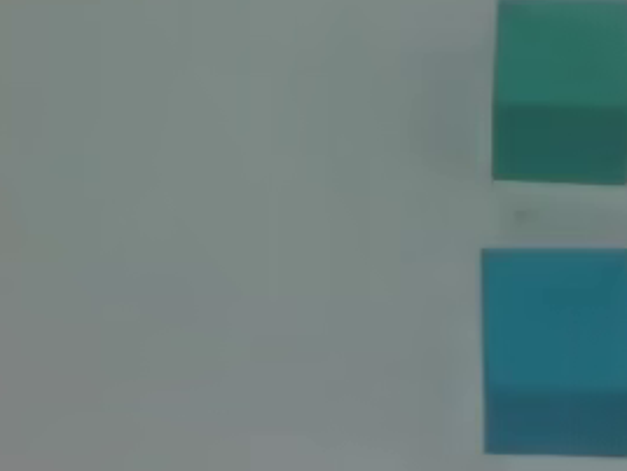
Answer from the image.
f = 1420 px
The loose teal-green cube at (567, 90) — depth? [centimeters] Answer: 40.4 cm
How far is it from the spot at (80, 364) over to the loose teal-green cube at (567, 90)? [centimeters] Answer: 15.8 cm
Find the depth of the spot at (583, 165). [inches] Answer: 16.6 in
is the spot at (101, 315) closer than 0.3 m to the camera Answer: No
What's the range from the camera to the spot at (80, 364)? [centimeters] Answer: 40.5 cm
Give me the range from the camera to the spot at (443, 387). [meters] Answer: 0.394 m
